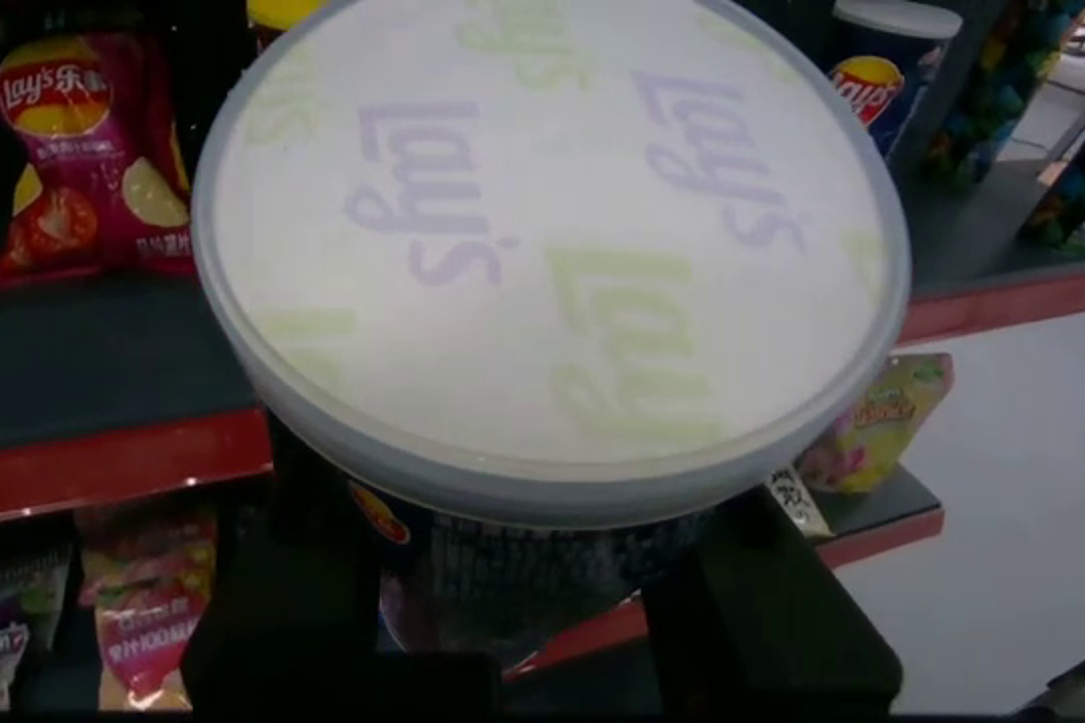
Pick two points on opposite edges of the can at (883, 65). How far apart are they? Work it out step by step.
Physical span ≈ 7.0 cm
Endpoints: (832, 37), (926, 88)
Apparent span = √((926 − 832)² + (88 − 37)²) = 107 px
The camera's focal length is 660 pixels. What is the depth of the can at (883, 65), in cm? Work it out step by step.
Distance = focal length × physical span / apparent span = 660 × 7.0 / 107 = 43.2 cm
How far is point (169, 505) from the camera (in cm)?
76.8
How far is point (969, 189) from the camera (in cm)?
71.4
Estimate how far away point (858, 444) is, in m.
0.88
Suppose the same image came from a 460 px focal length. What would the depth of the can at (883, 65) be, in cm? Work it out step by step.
Distance = focal length × physical span / apparent span = 460 × 7.0 / 107 = 30.1 cm
